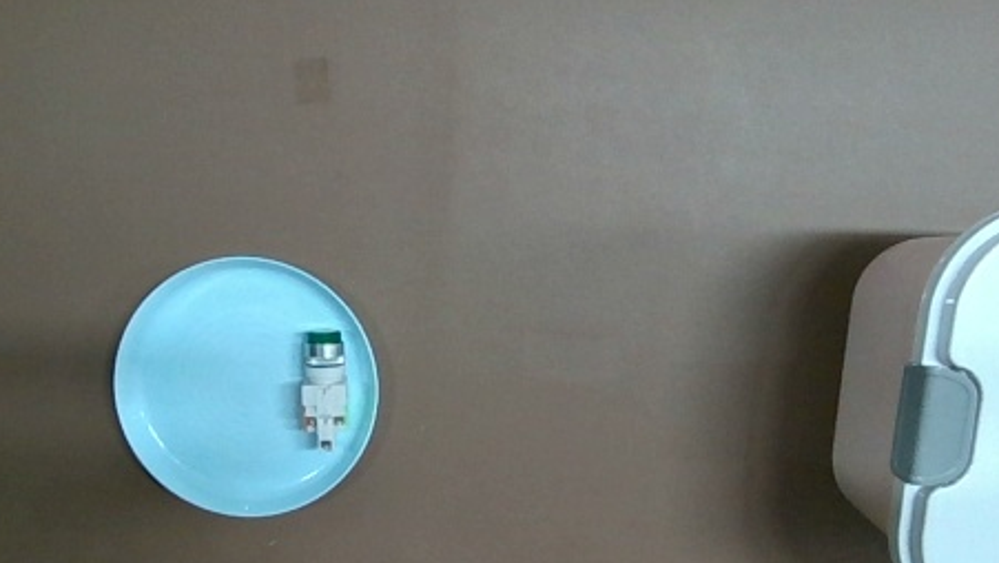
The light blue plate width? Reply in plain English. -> Around 18.6 centimetres, I'd say.
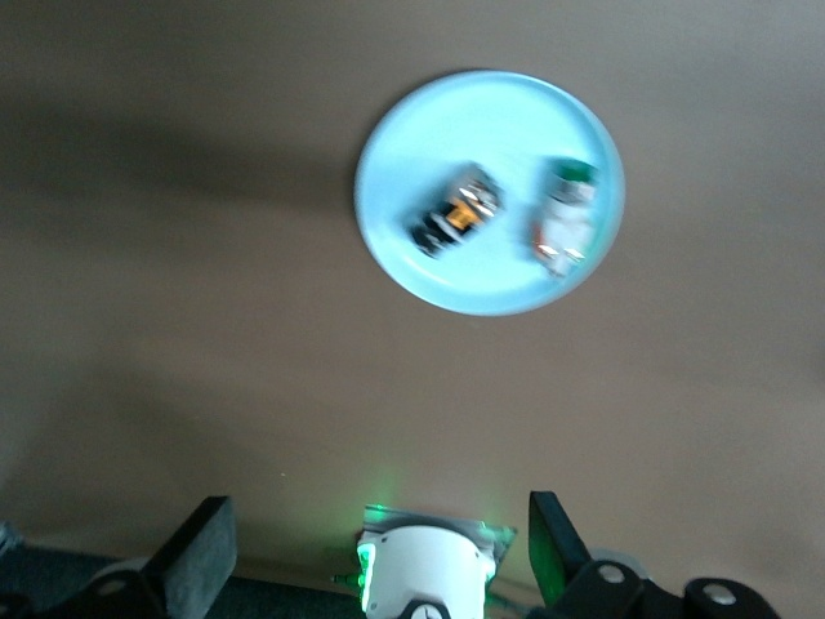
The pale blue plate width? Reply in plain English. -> Around 19.5 centimetres, I'd say.
